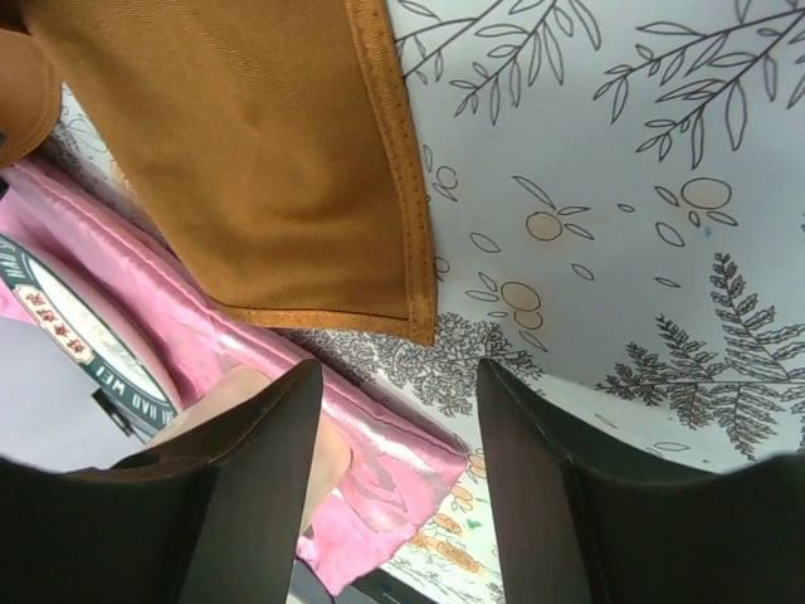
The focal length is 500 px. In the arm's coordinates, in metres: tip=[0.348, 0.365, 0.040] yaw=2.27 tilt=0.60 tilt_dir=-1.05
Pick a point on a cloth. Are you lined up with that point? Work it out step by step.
Cloth: at (398, 478)
Going straight down, the gripper lands at: (427, 337)
Offset right in the picture ≈ -0.003 m
Offset up in the picture ≈ -0.078 m
Picture right, in the arm's axes = (cos(yaw), sin(yaw)) = (cos(2.27), sin(2.27)) = (-0.644, 0.765)
Picture up, in the arm's axes = (-sin(yaw), cos(yaw)) = (-0.765, -0.644)
Move = offset right × picture right + offset up × picture up = -0.003 × (-0.644, 0.765) + (-0.078) × (-0.765, -0.644) = (0.062, 0.048) m
Goal = tip + move = (0.348, 0.365) + (0.062, 0.048) = (0.410, 0.413) m
Length of the move = √(0.062² + 0.048²) = 0.078 m
Lined up (within 0.02 m)? 0.078 ≥ 0.02, so no
